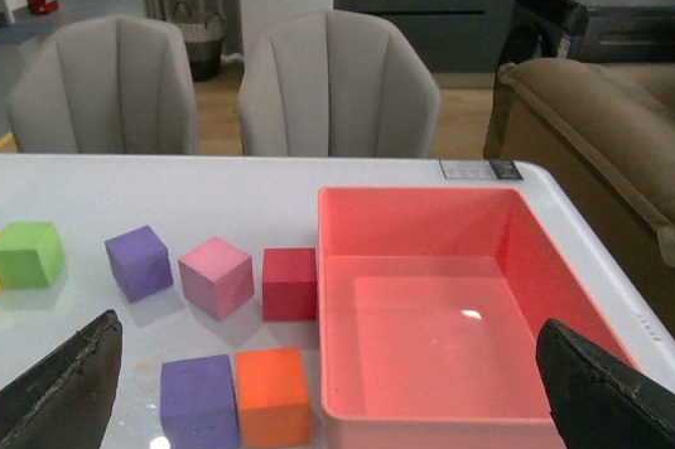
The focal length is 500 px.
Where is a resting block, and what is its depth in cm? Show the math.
Position in the image: (138, 252)
Opposite edges: (128, 233), (152, 292)
Size in the image = sqrt((152 - 128)^2 + (292 - 233)^2) = 64 px
Physical size: about 7.8 cm
Distance = focal length * physical size / size in the image = 500 * 7.8 / 64 = 60.9 cm
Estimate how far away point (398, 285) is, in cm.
62.4
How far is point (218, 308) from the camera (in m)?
0.569
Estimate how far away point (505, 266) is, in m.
0.635
